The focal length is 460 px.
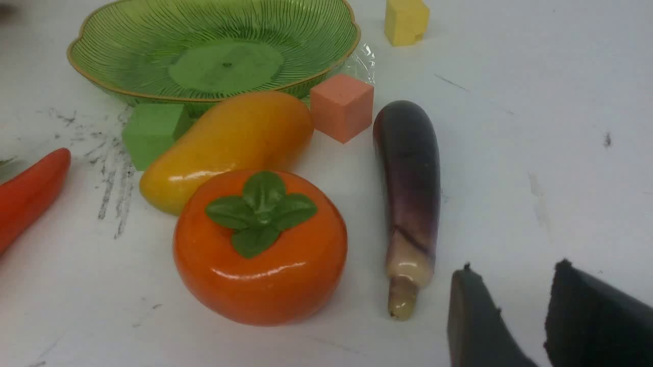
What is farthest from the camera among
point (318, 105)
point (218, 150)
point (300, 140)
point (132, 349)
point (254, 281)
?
point (318, 105)

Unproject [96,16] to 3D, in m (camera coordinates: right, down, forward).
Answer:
(-0.223, -0.163, 0.432)

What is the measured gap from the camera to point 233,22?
1.637 feet

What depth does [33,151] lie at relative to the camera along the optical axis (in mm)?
352

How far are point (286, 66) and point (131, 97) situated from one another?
6.14 inches

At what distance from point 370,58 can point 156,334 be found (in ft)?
1.098

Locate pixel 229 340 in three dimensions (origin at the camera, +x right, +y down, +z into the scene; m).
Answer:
(-0.055, 0.077, 0.239)

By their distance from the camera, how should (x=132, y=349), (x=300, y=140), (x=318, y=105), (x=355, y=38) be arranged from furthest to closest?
1. (x=355, y=38)
2. (x=318, y=105)
3. (x=300, y=140)
4. (x=132, y=349)

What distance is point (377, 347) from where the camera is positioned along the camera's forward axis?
9.31 inches

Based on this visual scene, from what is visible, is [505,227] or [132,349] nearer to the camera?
[132,349]

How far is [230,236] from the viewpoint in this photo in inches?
8.51

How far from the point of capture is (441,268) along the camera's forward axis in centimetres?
27.5

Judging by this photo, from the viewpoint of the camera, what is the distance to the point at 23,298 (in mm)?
257

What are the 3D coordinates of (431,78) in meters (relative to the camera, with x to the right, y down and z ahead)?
(0.090, -0.107, 0.440)

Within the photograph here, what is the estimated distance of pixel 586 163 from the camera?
1.139 ft

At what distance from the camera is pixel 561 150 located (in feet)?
1.177

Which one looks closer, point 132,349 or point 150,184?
point 132,349

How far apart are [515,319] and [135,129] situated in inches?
10.41

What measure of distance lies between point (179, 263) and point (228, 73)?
0.876 feet

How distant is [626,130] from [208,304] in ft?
1.159

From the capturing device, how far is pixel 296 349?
23.6 centimetres

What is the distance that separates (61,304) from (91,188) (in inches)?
3.75
